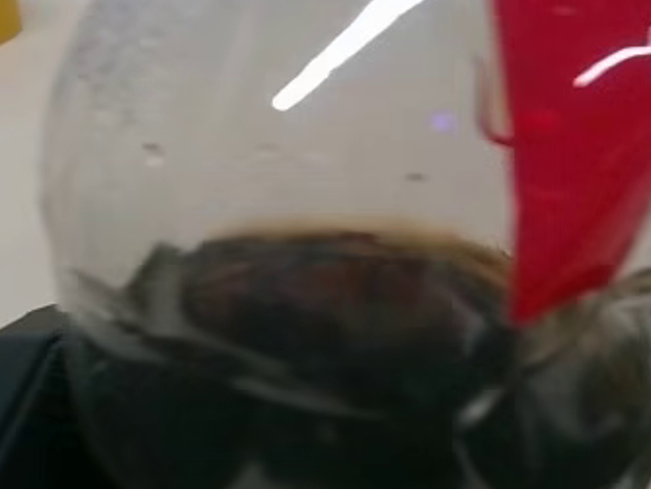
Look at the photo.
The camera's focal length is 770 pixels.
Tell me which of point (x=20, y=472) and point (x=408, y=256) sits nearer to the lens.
point (x=20, y=472)

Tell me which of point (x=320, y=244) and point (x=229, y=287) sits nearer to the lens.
point (x=229, y=287)

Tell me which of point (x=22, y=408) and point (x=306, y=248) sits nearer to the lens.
point (x=22, y=408)

